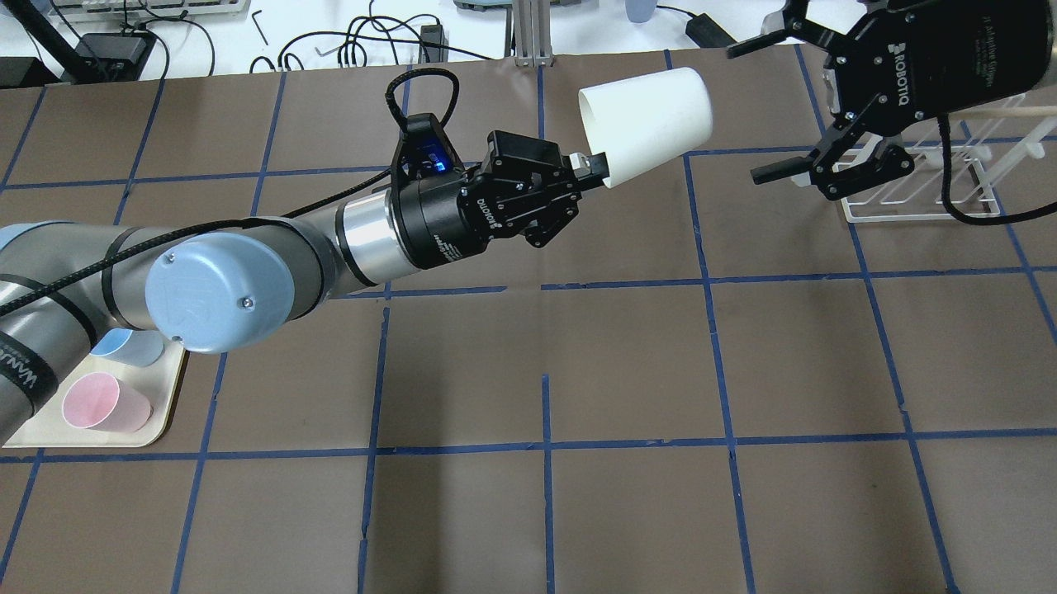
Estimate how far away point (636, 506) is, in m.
0.747
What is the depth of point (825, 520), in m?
0.728
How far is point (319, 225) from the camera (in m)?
0.472
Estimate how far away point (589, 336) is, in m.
0.845
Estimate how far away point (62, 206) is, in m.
0.996
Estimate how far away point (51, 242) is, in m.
0.392
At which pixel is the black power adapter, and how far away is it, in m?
(707, 33), 1.152 m
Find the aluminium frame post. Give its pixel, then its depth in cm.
(533, 18), 97.1 cm
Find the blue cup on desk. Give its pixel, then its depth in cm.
(638, 11), 118.0 cm
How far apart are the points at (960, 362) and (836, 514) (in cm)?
28.8
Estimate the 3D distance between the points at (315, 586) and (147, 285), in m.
0.526
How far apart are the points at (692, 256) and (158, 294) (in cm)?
72.3
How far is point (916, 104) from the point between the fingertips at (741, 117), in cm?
11.0
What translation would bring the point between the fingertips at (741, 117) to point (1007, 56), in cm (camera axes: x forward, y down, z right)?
-7.7, -1.3, 13.1
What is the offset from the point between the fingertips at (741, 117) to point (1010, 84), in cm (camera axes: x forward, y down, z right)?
-6.5, 0.0, 14.4
